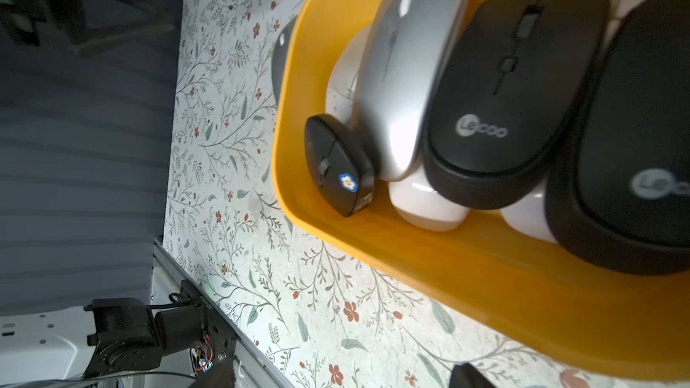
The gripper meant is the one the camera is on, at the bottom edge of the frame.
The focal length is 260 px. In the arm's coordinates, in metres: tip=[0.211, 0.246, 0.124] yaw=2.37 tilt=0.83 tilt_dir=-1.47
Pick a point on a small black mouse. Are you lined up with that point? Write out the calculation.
Small black mouse: at (337, 165)
Going straight down, the gripper lands at: (453, 309)
Offset right in the picture ≈ -0.040 m
Offset up in the picture ≈ 0.087 m
Picture right, in the arm's axes = (cos(yaw), sin(yaw)) = (cos(2.37), sin(2.37)) = (-0.717, 0.697)
Picture up, in the arm's axes = (-sin(yaw), cos(yaw)) = (-0.697, -0.717)
Move = offset right × picture right + offset up × picture up = -0.040 × (-0.717, 0.697) + 0.087 × (-0.697, -0.717) = (-0.032, -0.090) m
New position = tip + move = (0.211, 0.246) + (-0.032, -0.090) = (0.179, 0.156) m
Distance to move = √((-0.032)² + (-0.090)²) = 0.096 m
Lined up (within 0.02 m)? 0.096 ≥ 0.02, so no
